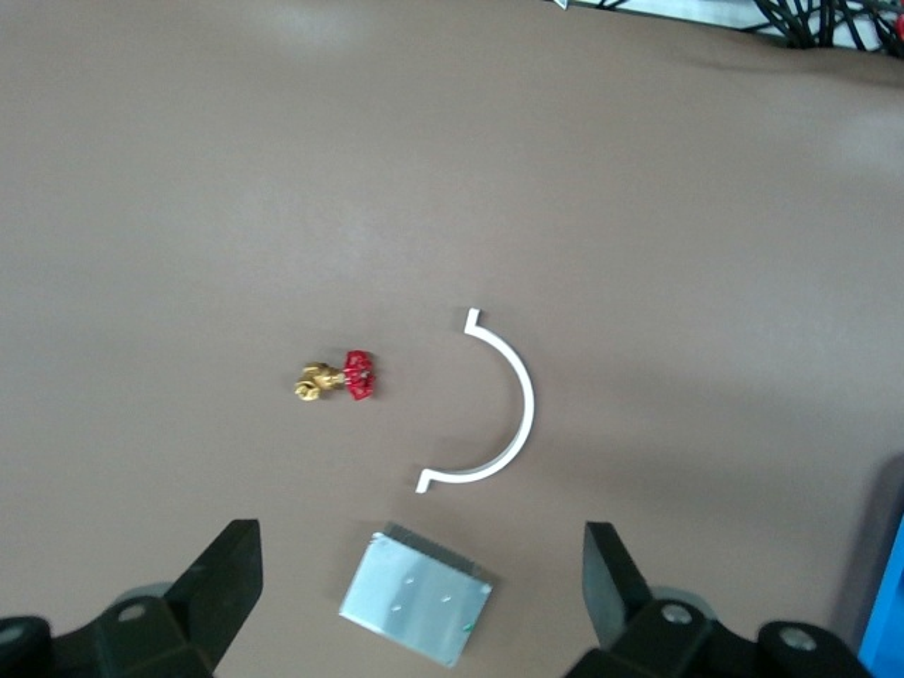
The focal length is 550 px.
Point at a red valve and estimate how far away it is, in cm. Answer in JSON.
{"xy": [341, 377], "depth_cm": 56.1}
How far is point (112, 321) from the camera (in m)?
0.60
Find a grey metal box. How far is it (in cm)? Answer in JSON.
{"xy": [417, 598], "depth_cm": 55.7}
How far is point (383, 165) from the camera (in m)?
0.57
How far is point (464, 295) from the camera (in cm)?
57.1
